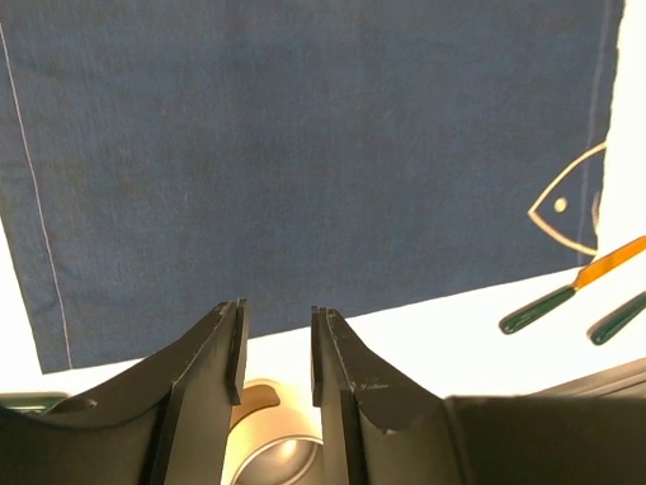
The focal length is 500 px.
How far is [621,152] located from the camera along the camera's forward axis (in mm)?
449

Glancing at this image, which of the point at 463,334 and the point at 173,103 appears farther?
the point at 463,334

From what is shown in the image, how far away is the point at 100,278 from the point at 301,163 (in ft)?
0.498

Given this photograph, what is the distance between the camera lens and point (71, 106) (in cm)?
28.2

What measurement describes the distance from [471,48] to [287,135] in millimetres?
152

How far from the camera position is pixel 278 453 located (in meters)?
0.364

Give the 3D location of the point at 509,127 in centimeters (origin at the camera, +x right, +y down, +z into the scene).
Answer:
(14.5, -8.9, 39.9)

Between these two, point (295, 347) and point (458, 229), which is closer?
point (295, 347)

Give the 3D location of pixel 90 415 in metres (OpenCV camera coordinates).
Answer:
(-0.032, 0.024, 0.065)

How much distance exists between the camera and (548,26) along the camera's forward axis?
15.31 inches

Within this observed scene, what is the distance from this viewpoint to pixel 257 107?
0.322 metres

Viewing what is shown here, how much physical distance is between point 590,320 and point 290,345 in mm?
307

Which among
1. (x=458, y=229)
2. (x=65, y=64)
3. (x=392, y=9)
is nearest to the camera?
(x=65, y=64)

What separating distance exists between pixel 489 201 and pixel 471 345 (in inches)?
5.07

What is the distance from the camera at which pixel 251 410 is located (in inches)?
13.19

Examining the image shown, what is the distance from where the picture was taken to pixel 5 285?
0.292 meters

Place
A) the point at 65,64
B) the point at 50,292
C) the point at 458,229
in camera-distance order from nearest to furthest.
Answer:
1. the point at 65,64
2. the point at 50,292
3. the point at 458,229

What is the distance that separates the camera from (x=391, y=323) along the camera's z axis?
1.328 feet

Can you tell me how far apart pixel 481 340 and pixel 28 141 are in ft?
1.250

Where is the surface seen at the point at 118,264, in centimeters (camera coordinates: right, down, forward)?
(-13.1, 1.4, 31.3)

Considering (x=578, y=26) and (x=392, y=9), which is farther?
(x=578, y=26)

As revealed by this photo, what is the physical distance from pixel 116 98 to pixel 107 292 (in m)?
0.121

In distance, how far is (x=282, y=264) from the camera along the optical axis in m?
0.354
